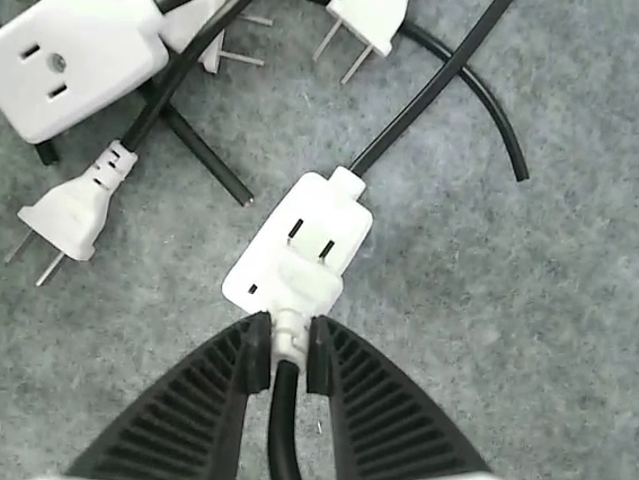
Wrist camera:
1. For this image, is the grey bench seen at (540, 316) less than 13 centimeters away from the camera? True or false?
false
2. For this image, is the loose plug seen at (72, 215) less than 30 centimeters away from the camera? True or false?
true
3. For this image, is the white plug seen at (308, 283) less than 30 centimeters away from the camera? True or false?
true
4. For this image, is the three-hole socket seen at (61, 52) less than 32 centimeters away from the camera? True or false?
true
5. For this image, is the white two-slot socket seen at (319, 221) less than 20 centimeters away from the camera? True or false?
true
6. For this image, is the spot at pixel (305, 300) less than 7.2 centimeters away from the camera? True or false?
false
